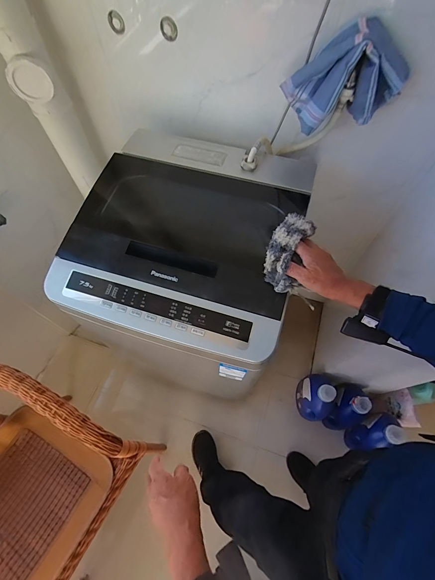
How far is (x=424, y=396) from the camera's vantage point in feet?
3.614

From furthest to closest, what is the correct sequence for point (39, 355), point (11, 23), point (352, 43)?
point (39, 355)
point (11, 23)
point (352, 43)

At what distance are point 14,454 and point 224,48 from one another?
1.392 m

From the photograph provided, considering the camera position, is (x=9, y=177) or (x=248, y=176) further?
(x=9, y=177)

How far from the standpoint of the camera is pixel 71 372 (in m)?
1.316

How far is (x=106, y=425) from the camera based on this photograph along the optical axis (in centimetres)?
157.7

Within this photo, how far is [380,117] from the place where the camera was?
65.9 centimetres

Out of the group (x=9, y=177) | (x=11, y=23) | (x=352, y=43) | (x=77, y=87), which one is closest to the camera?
(x=352, y=43)

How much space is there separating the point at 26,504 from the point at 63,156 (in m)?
1.111

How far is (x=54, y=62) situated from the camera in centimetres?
85.5

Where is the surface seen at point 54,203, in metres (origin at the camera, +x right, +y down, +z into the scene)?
(-0.680, -0.361, 1.157)

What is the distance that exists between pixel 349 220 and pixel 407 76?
1.669 ft

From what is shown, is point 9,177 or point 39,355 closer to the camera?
point 9,177

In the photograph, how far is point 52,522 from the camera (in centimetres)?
80.0

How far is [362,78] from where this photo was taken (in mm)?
574

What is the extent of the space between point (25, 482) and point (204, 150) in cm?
112.6

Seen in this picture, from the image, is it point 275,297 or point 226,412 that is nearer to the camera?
point 275,297

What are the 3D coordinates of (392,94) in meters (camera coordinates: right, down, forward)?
(0.375, -0.417, 0.594)

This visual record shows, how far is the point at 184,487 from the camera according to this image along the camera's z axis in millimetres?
452

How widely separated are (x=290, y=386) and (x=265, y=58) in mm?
1268

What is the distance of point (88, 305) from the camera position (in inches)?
24.01

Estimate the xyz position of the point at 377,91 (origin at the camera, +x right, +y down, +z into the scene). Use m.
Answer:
(0.342, -0.424, 0.594)

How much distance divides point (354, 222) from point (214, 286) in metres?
0.703
